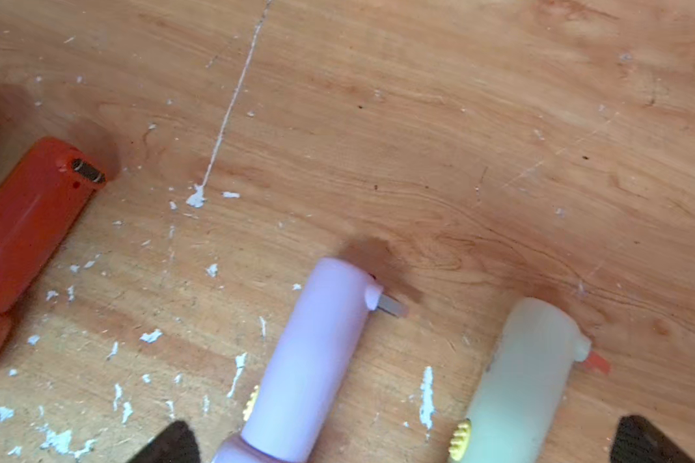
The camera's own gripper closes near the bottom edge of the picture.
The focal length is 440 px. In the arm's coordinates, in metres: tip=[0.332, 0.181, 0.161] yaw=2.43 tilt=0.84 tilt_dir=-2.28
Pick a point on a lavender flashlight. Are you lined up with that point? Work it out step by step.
Lavender flashlight: at (300, 373)
Going straight down, the gripper lands at: (408, 404)
Offset right in the image ~ -0.051 m
Offset up in the image ~ 0.014 m
Image right, in the arm's axes = (cos(yaw), sin(yaw)) = (cos(2.43), sin(2.43)) = (-0.757, 0.653)
Image up, in the arm's axes = (-sin(yaw), cos(yaw)) = (-0.653, -0.757)
Move = offset right * image right + offset up * image up = -0.051 * (-0.757, 0.653) + 0.014 * (-0.653, -0.757) = (0.029, -0.044) m
New position = tip + move = (0.332, 0.181) + (0.029, -0.044) = (0.361, 0.137) m
Distance to move = sqrt(0.029**2 + (-0.044)**2) = 0.053 m
Lined up (within 0.02 m)? 0.053 >= 0.02, so no
